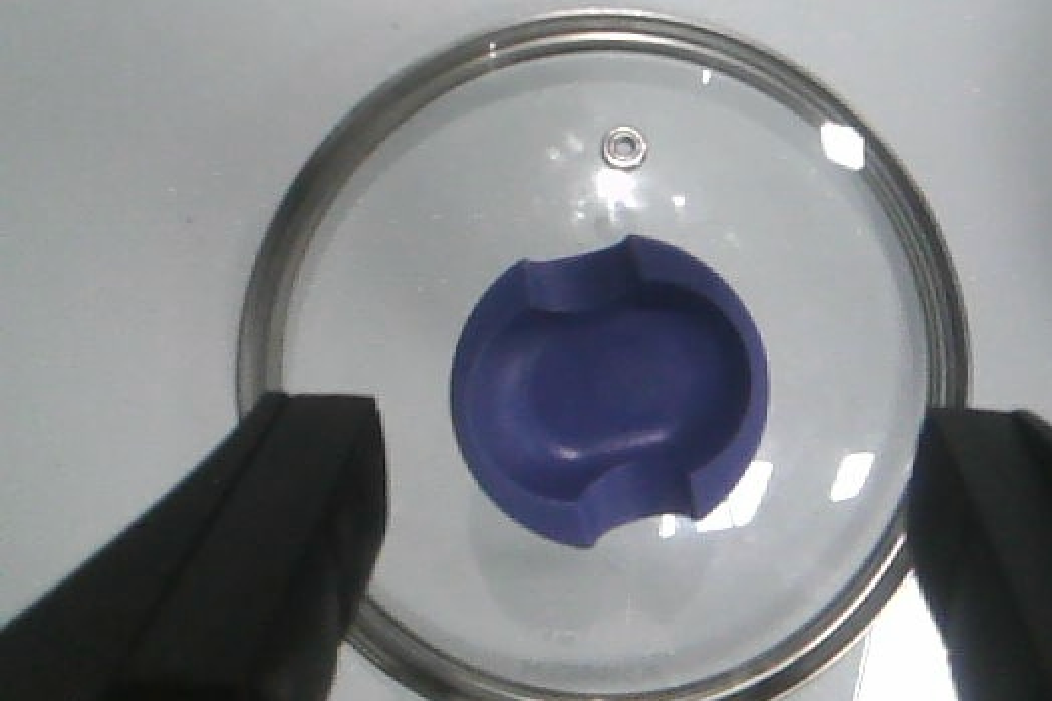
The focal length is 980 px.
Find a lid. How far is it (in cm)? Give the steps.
Pixel: (617, 217)
Opposite edges: (460, 44), (769, 697)
Apparent size = √((769 − 460)² + (697 − 44)²) = 722 px
True size ≈ 17.8 cm
Distance = focal length × true size / apparent size = 980 × 17.8 / 722 = 24.2 cm
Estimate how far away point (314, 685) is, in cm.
8.5
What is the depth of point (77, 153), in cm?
24.4
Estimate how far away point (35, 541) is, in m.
0.239
